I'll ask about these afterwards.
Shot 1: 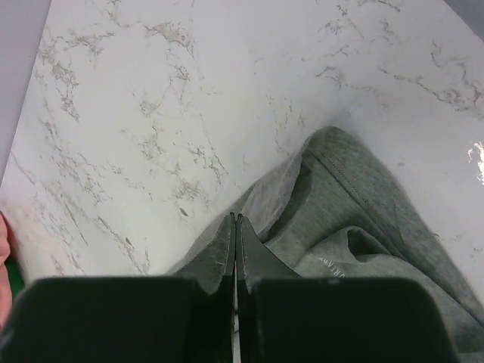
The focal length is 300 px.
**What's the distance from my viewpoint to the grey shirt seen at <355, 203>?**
0.218m

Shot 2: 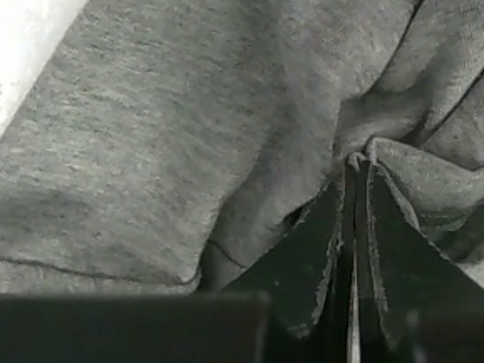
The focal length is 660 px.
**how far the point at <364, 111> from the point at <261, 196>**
0.034m

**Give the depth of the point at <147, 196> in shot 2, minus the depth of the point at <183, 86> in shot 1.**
-0.113m

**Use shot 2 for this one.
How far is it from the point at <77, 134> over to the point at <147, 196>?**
0.024m

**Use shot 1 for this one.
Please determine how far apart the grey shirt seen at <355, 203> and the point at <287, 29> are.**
0.140m

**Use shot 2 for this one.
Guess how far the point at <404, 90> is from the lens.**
0.160m

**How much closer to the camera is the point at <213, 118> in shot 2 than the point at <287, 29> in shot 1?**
0.053m

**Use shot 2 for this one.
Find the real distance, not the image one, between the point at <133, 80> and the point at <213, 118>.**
0.021m

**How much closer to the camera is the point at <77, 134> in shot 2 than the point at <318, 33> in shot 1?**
0.040m

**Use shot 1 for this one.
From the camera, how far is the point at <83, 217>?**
0.467m

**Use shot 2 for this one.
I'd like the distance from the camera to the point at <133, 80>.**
0.164m

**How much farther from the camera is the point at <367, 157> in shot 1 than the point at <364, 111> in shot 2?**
0.046m

